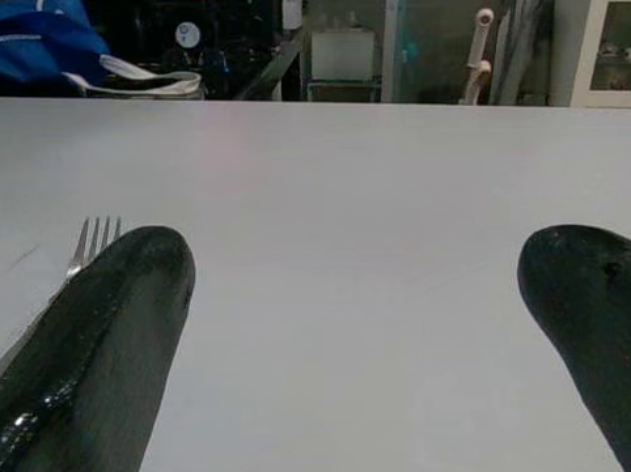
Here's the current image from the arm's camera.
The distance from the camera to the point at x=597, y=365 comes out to 0.08 m.
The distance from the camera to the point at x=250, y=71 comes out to 0.87 m.
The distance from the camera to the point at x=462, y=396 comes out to 0.20 m.
